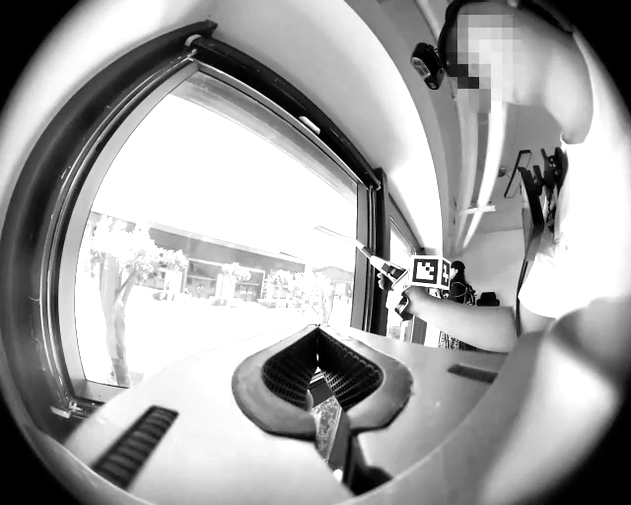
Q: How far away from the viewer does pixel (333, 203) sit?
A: Around 569 mm.
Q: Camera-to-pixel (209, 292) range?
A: Around 266 mm.
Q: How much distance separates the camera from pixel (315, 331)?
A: Around 99 mm.
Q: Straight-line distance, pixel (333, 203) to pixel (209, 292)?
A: Around 501 mm.
